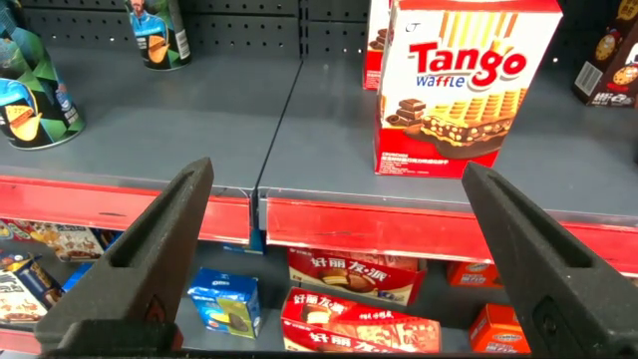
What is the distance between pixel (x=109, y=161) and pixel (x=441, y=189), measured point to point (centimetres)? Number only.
30

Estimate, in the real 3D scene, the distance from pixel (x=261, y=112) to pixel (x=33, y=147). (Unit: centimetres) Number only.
22

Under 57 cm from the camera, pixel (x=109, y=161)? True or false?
True.

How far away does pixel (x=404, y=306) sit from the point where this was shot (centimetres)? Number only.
62

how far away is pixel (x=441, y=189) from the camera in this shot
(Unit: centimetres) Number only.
28

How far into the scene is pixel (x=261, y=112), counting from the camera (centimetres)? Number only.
37

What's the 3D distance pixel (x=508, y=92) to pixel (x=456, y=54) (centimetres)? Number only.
5

